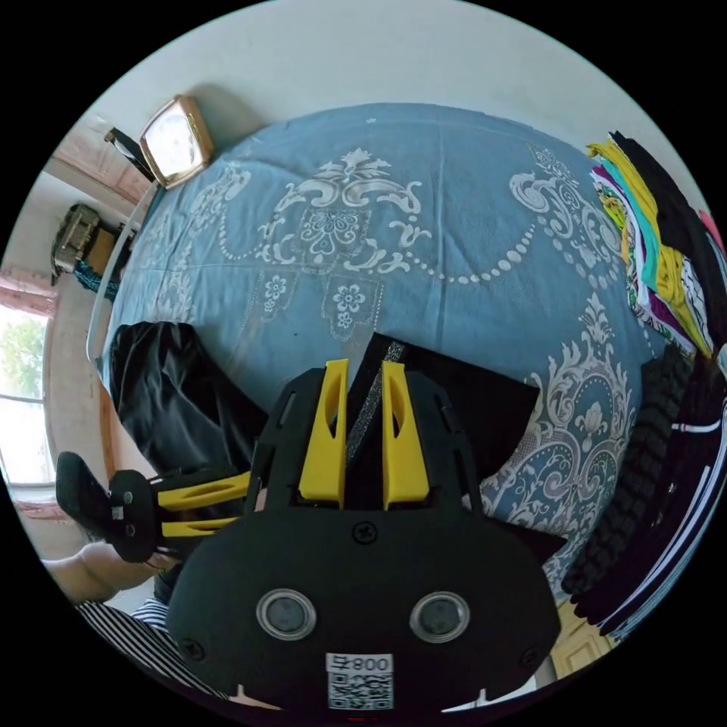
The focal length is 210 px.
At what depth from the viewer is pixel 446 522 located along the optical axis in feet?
0.151

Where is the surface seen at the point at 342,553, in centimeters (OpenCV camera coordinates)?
(-0.5, 4.5, 4.0)

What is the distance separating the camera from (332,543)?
42 millimetres

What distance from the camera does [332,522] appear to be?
0.047 meters

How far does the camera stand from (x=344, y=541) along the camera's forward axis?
1.68 inches

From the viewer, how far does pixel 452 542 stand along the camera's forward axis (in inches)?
1.63

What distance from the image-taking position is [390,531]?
0.045 m

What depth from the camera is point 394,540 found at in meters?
0.043

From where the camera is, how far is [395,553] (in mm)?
40

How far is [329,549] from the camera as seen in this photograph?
41mm
